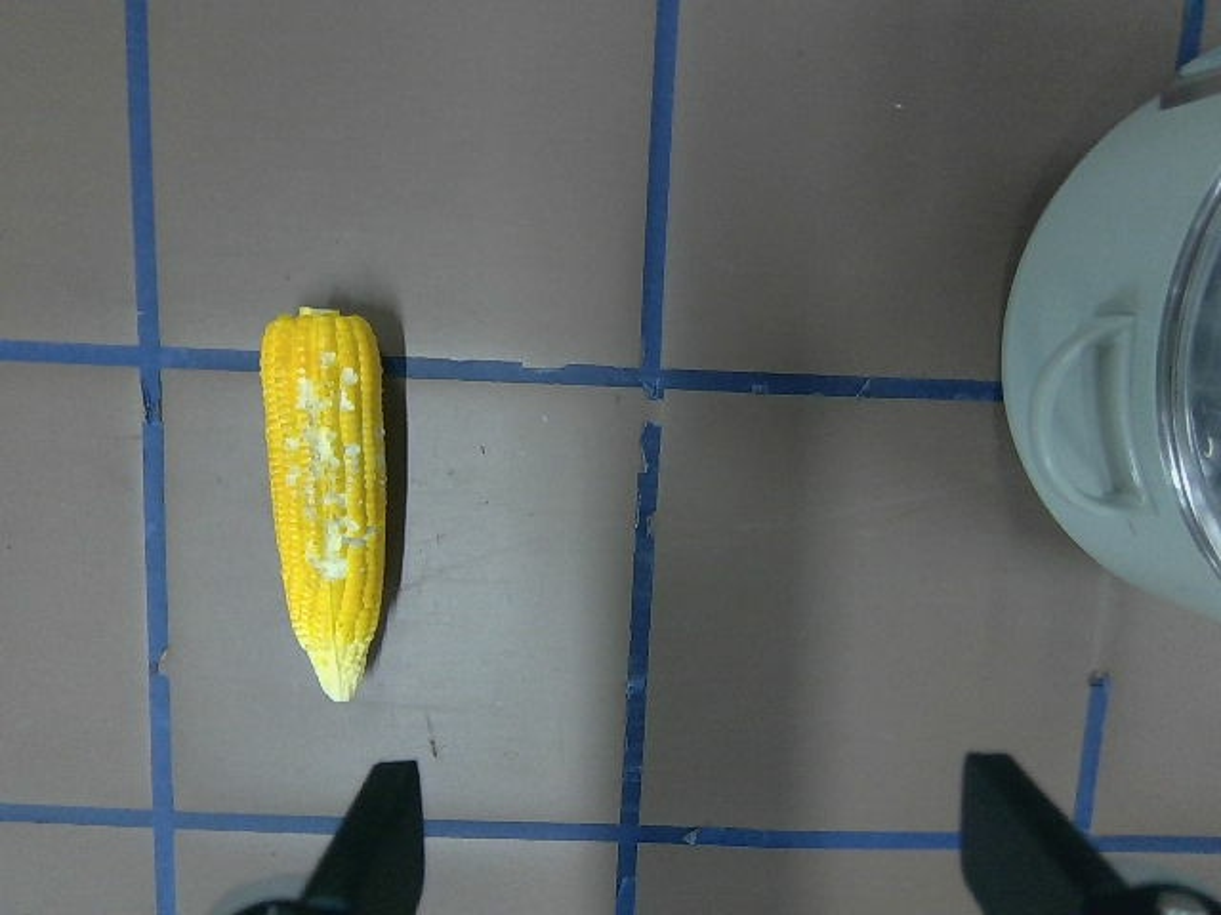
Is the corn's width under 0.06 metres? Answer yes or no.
Yes.
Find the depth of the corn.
0.376 metres.
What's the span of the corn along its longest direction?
0.183 metres.
